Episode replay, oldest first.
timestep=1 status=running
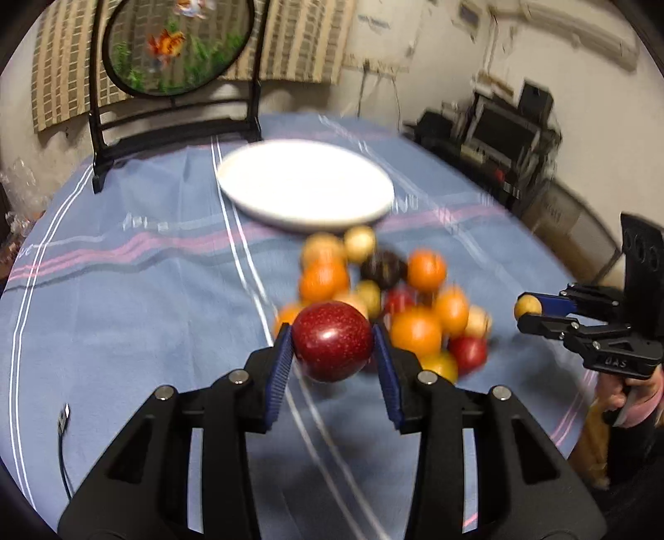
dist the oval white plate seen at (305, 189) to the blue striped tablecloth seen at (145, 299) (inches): 10.4
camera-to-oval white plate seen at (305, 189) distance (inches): 14.4
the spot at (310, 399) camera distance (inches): 6.5
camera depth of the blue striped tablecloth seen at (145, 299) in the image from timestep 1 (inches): 7.4
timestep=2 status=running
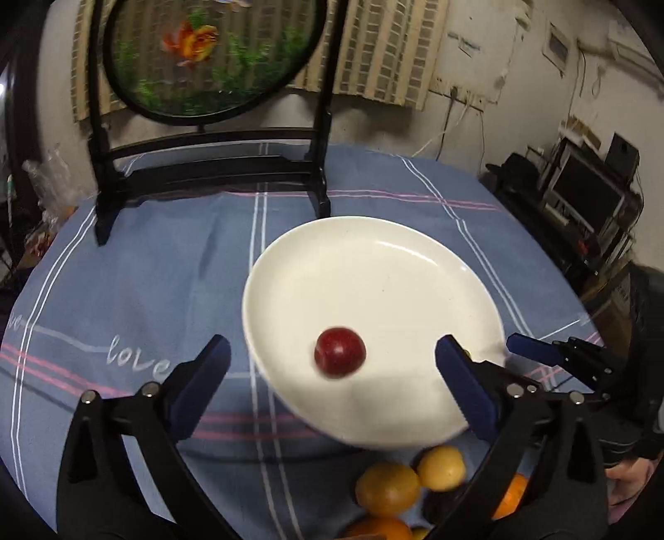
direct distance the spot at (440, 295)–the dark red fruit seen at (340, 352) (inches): 6.3
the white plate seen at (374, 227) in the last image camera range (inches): 12.1
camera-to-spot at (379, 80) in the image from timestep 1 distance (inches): 43.1
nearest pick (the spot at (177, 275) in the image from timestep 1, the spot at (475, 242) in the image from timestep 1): spot at (177, 275) in the image from timestep 1
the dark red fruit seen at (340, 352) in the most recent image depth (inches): 6.7
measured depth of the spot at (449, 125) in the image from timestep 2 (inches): 37.5
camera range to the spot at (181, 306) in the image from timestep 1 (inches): 7.7
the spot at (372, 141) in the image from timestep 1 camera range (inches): 22.2
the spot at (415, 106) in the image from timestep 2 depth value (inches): 30.4
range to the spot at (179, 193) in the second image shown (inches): 13.7
